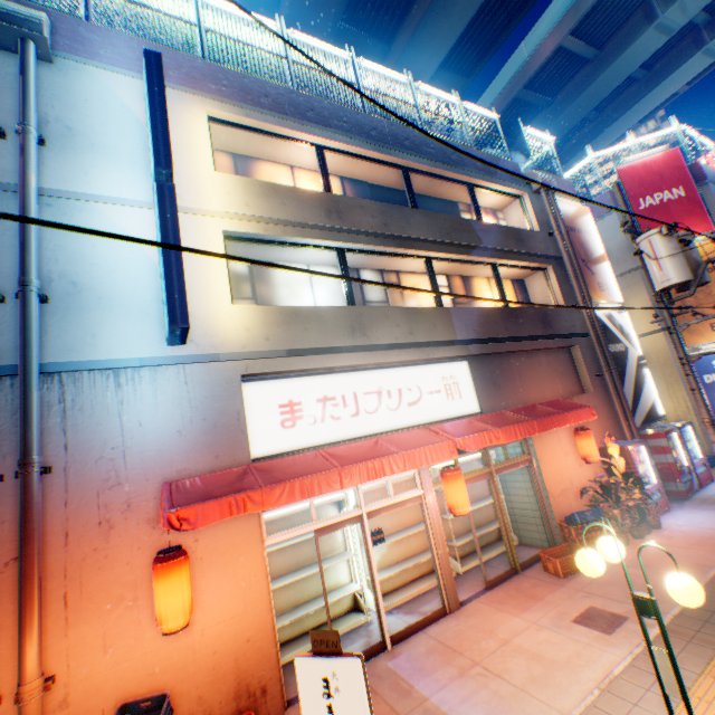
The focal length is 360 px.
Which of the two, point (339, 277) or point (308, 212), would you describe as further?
point (308, 212)

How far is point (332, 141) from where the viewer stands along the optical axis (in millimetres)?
9367

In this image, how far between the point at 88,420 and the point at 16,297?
2.12m

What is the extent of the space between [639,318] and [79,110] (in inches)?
813

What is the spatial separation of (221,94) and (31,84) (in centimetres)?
352

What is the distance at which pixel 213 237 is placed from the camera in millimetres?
7070

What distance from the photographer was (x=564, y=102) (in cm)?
2536

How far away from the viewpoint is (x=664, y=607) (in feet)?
20.4

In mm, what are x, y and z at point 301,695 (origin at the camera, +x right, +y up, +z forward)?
(-612, -3665, 3877)

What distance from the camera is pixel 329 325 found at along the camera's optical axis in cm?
777

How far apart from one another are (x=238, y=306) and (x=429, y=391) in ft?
16.1

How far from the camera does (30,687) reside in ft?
13.4

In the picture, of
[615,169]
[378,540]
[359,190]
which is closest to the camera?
[378,540]

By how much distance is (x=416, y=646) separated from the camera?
652 centimetres

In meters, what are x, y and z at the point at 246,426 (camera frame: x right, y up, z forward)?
(-1.98, -1.23, 6.38)

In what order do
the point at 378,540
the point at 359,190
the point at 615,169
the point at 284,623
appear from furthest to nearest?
the point at 615,169, the point at 359,190, the point at 378,540, the point at 284,623

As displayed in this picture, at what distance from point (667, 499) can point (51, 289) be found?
16.7 metres

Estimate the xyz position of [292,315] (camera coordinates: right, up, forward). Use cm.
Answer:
(-135, 87, 741)

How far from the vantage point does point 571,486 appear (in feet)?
33.1

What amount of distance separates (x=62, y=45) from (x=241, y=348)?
21.7ft

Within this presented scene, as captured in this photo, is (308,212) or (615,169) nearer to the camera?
(308,212)

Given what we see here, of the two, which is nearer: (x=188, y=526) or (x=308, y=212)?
(x=188, y=526)

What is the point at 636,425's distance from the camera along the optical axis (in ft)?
40.2
